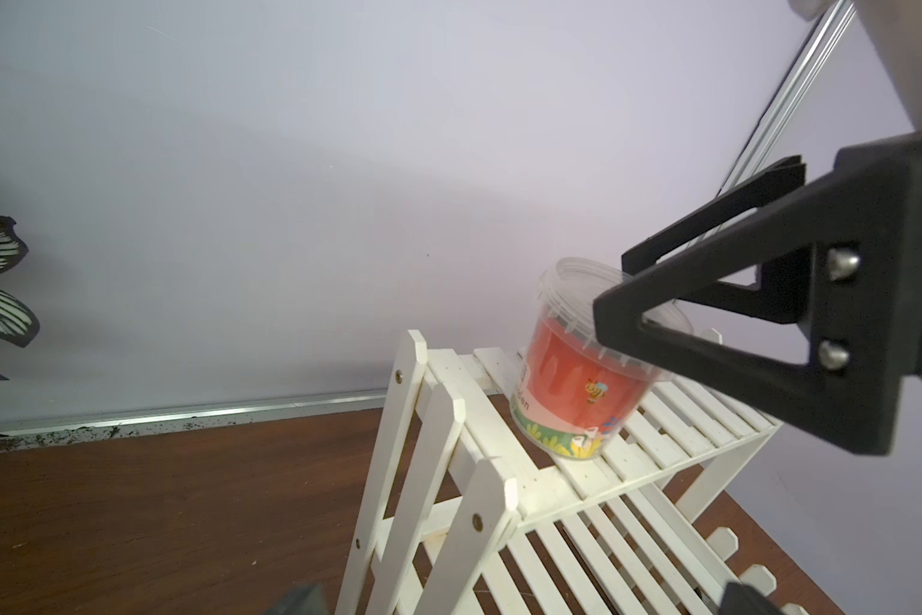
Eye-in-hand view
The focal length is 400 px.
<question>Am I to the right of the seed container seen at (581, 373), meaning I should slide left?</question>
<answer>Nope.</answer>
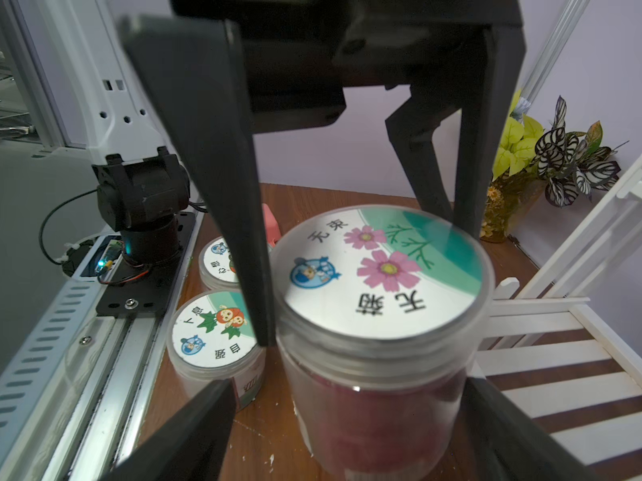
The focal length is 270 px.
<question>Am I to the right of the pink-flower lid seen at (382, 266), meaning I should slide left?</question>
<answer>Nope.</answer>
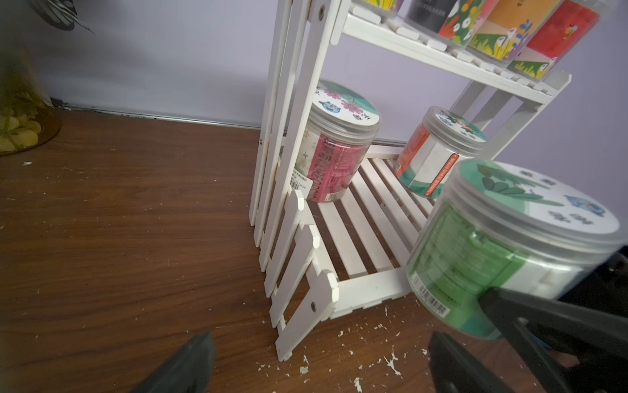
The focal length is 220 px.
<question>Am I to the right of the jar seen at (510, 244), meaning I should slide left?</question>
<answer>Nope.</answer>
